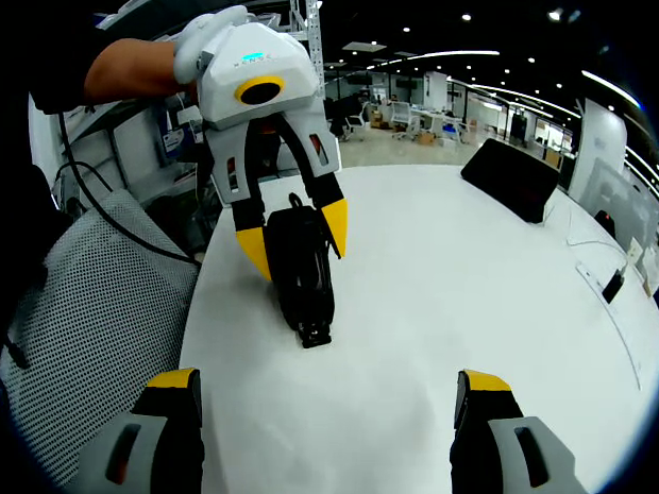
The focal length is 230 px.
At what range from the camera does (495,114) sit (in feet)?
11.247

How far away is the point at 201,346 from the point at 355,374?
14.4 centimetres

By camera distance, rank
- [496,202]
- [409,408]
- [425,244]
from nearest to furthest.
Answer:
[409,408]
[425,244]
[496,202]

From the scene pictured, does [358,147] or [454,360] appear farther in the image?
[358,147]

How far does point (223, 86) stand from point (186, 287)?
0.247 meters

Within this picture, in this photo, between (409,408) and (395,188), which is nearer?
(409,408)

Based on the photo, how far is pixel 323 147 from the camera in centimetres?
16.0

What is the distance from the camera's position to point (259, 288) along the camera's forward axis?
23.1 cm

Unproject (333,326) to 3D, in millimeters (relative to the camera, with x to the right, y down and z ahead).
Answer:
(3, 70, 190)

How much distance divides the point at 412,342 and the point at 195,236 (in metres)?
1.432

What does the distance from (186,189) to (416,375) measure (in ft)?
3.806

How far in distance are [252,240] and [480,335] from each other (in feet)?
0.713

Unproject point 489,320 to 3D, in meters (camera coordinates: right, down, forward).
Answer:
(0.159, 0.070, 0.173)

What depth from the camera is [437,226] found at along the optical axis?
30.0 centimetres

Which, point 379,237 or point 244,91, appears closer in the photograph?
point 244,91

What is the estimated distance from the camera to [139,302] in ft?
0.560

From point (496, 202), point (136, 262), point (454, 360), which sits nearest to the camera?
point (454, 360)

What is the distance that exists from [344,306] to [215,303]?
0.456 feet

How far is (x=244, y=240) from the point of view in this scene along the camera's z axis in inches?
6.42

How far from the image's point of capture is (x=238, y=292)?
22.7 cm

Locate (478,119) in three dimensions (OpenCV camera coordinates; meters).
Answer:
(3.448, -3.040, 3.759)

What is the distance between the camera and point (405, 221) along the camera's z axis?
31.3 cm

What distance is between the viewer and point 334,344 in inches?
6.88
